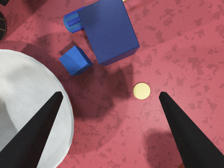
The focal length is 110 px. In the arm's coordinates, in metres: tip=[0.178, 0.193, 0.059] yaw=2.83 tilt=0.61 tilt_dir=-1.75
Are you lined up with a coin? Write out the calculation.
Coin: pixel (141, 91)
Where the gripper would land if it went straight down: (114, 85)
Offset right in the image ≈ 0.038 m
Offset up in the image ≈ -0.008 m
Image right, in the arm's axes = (cos(yaw), sin(yaw)) = (cos(2.83), sin(2.83)) = (-0.952, 0.307)
Image up, in the arm's axes = (-sin(yaw), cos(yaw)) = (-0.307, -0.952)
Move = offset right · image right + offset up · image up = 0.038 · (-0.952, 0.307) + (-0.008) · (-0.307, -0.952) = (-0.034, 0.019) m
New position = tip + move = (0.178, 0.193) + (-0.034, 0.019) = (0.144, 0.212) m
Length of the move = √((-0.034)² + 0.019²) = 0.039 m
Lined up (within 0.02 m)? 0.039 ≥ 0.02, so no
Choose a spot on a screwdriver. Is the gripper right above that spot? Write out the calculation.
Screwdriver: pixel (74, 21)
Where the gripper would land if it went straight down: (114, 85)
Offset right in the image ≈ -0.049 m
Offset up in the image ≈ 0.080 m
Image right, in the arm's axes = (cos(yaw), sin(yaw)) = (cos(2.83), sin(2.83)) = (-0.952, 0.307)
Image up, in the arm's axes = (-sin(yaw), cos(yaw)) = (-0.307, -0.952)
Move = offset right · image right + offset up · image up = -0.049 · (-0.952, 0.307) + 0.080 · (-0.307, -0.952) = (0.022, -0.091) m
New position = tip + move = (0.178, 0.193) + (0.022, -0.091) = (0.200, 0.102) m
Length of the move = √(0.022² + (-0.091)²) = 0.094 m
Lined up (within 0.02 m)? 0.094 ≥ 0.02, so no
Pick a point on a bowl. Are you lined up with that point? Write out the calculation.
Bowl: pixel (27, 99)
Where the gripper would land if it went straight down: (114, 85)
Offset right in the image ≈ -0.134 m
Offset up in the image ≈ -0.023 m
Image right, in the arm's axes = (cos(yaw), sin(yaw)) = (cos(2.83), sin(2.83)) = (-0.952, 0.307)
Image up, in the arm's axes = (-sin(yaw), cos(yaw)) = (-0.307, -0.952)
Move = offset right · image right + offset up · image up = -0.134 · (-0.952, 0.307) + (-0.023) · (-0.307, -0.952) = (0.135, -0.019) m
New position = tip + move = (0.178, 0.193) + (0.135, -0.019) = (0.313, 0.174) m
Length of the move = √(0.135² + (-0.019)²) = 0.136 m
Lined up (within 0.02 m)? 0.136 ≥ 0.02, so no
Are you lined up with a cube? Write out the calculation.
Cube: pixel (75, 61)
Where the gripper would land if it went straight down: (114, 85)
Offset right in the image ≈ -0.047 m
Offset up in the image ≈ 0.032 m
Image right, in the arm's axes = (cos(yaw), sin(yaw)) = (cos(2.83), sin(2.83)) = (-0.952, 0.307)
Image up, in the arm's axes = (-sin(yaw), cos(yaw)) = (-0.307, -0.952)
Move = offset right · image right + offset up · image up = -0.047 · (-0.952, 0.307) + 0.032 · (-0.307, -0.952) = (0.035, -0.045) m
New position = tip + move = (0.178, 0.193) + (0.035, -0.045) = (0.213, 0.148) m
Length of the move = √(0.035² + (-0.045)²) = 0.057 m
Lined up (within 0.02 m)? 0.057 ≥ 0.02, so no
